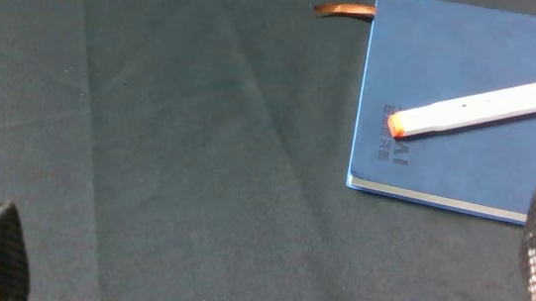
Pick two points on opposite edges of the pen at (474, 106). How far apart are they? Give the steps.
Actual span ~ 1.8 cm
Opposite edges: (473, 95), (478, 124)
Apparent span = sqrt((478 - 473)**2 + (124 - 95)**2) = 29 px
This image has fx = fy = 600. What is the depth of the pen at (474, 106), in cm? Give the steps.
Distance from the camera = focal length * actual span / apparent span = 600 * 1.8 / 29 = 37.2 cm
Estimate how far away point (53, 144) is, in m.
0.384
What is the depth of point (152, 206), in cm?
36.1
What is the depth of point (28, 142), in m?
0.385
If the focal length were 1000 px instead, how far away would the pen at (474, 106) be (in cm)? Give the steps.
Distance from the camera = focal length * actual span / apparent span = 1000 * 1.8 / 29 = 62.1 cm
